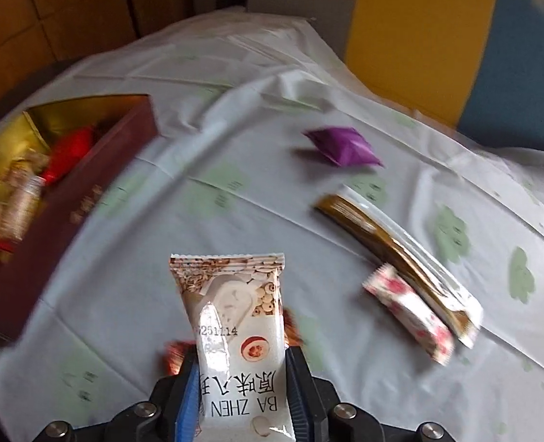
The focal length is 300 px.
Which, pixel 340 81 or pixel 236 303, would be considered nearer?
pixel 236 303

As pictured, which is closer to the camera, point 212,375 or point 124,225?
point 212,375

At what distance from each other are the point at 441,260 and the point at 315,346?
0.454 feet

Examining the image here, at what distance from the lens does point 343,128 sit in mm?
272

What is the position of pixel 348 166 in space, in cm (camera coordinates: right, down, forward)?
(7.6, -5.6, 28.7)

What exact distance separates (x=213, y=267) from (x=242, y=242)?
0.11 meters

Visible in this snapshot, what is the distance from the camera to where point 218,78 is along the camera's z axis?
39.9cm

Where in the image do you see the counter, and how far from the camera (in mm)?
(129, 305), 189 mm

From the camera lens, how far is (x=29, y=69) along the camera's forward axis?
0.67 metres

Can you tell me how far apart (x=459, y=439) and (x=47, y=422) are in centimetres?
30.1

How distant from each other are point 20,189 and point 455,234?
0.44 metres

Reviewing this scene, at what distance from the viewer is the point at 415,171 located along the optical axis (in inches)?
11.47

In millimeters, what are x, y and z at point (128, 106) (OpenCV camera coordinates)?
(-159, -140, 298)

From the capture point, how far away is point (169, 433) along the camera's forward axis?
56 mm

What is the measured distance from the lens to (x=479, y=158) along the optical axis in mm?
325

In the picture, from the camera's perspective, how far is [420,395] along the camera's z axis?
0.16m

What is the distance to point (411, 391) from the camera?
0.16 metres

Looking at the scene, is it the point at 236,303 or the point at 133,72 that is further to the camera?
the point at 133,72
